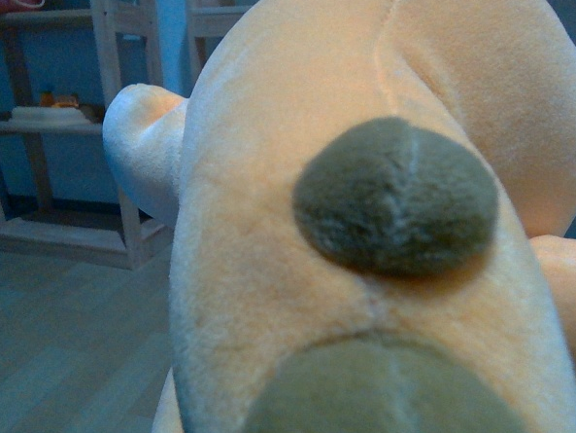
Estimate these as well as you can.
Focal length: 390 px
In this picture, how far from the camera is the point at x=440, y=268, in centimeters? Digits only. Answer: 6.1
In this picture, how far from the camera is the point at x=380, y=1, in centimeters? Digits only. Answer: 8.3
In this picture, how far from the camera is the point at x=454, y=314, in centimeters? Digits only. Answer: 6.1
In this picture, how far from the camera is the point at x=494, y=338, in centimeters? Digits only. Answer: 6.1
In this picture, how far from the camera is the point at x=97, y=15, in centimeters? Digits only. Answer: 96.2
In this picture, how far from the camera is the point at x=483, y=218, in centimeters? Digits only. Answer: 6.1
